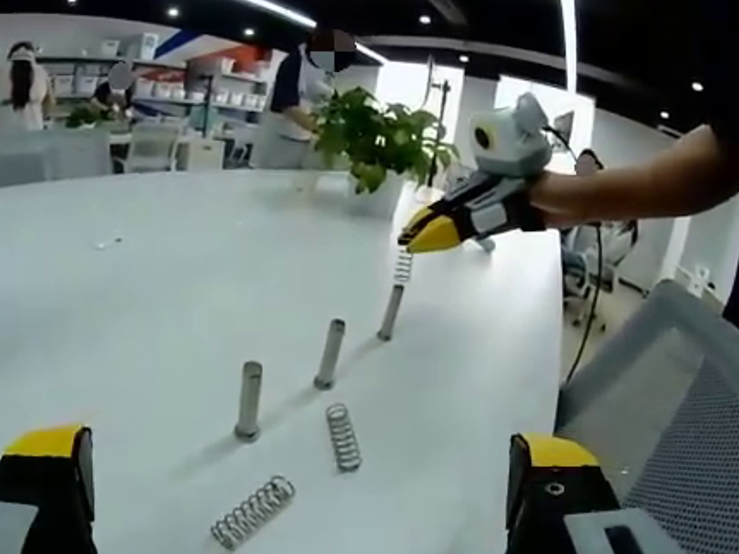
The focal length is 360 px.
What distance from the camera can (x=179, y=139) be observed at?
2.59 meters

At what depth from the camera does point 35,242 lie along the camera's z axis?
0.36 m

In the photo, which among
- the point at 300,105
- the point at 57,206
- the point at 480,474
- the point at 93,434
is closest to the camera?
the point at 93,434

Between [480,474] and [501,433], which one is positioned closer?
[480,474]

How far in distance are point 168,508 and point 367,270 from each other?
1.462ft

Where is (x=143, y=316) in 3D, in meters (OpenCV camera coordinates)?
(-0.214, 0.039, 0.296)

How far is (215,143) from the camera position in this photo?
295.5 centimetres

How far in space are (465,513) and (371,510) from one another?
0.06m

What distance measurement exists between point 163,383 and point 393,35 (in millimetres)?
5908

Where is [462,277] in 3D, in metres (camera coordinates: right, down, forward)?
(0.163, 0.000, 0.624)

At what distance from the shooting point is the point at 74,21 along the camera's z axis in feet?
8.79

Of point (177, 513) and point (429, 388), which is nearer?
point (177, 513)

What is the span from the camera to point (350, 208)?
0.97 m

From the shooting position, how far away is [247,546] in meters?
0.14

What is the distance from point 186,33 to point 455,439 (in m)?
5.87

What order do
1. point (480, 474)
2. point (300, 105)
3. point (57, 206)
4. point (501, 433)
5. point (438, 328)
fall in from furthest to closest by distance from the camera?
1. point (300, 105)
2. point (57, 206)
3. point (438, 328)
4. point (501, 433)
5. point (480, 474)

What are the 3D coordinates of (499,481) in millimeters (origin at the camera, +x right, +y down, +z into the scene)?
(98, 143, 217)

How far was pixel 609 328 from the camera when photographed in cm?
296.2

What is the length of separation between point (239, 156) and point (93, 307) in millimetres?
4587

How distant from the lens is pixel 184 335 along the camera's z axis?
0.29m

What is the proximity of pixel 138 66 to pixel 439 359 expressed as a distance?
554.5 cm

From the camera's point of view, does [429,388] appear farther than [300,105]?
No

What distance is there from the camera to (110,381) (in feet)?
0.68
